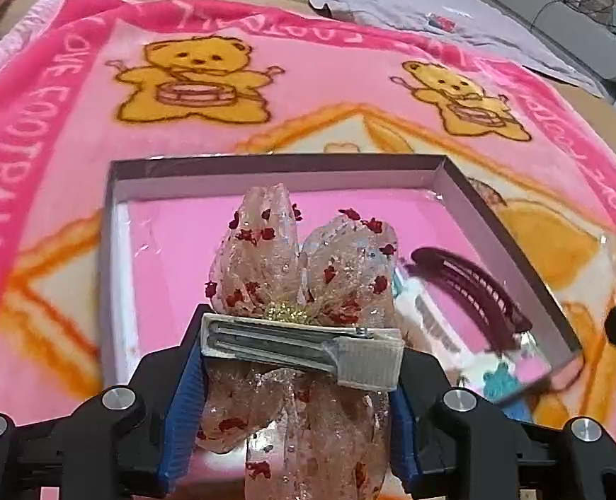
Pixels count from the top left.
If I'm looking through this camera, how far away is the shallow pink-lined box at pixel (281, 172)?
0.348 m.
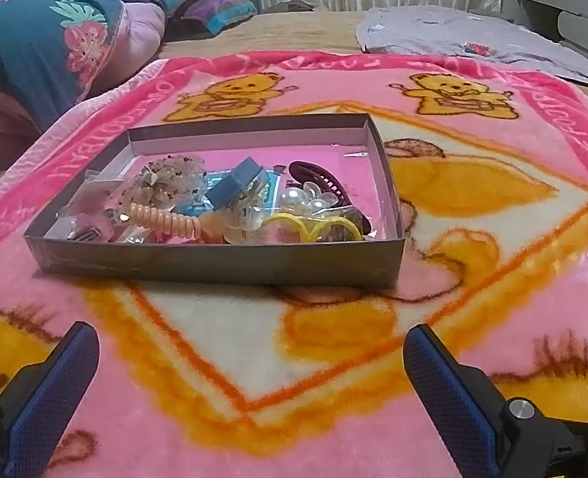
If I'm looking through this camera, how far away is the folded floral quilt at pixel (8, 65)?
0.428 m.
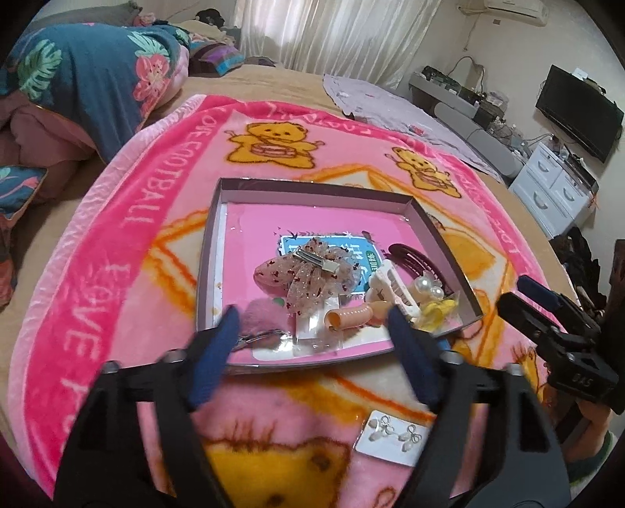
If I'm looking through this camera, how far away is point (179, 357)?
0.068 m.
